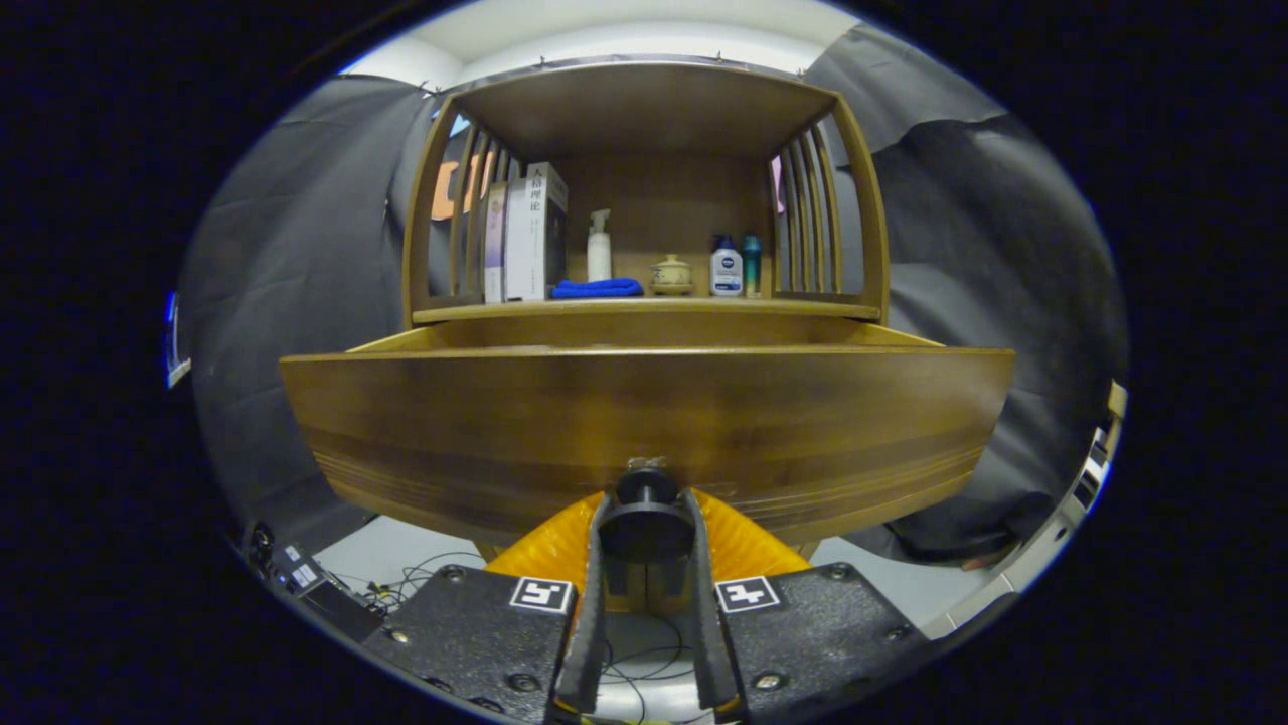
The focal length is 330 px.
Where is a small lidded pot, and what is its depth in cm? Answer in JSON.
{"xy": [671, 274], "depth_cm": 55.2}
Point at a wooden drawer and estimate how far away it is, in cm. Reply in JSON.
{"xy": [644, 423], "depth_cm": 12.7}
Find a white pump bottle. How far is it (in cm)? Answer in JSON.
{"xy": [599, 248], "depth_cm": 57.9}
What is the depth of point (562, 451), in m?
0.13
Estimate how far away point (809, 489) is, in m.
0.14
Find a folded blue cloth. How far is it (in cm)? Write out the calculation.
Pixel: (597, 288)
Edges: (551, 291), (642, 287)
Span in the image = sqrt((642 - 551)^2 + (291 - 287)^2) = 91 px
Physical span ≈ 14.5 cm
Distance = focal length * physical span / span in the image = 330 * 14.5 / 91 = 52.6 cm
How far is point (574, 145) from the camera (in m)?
0.50
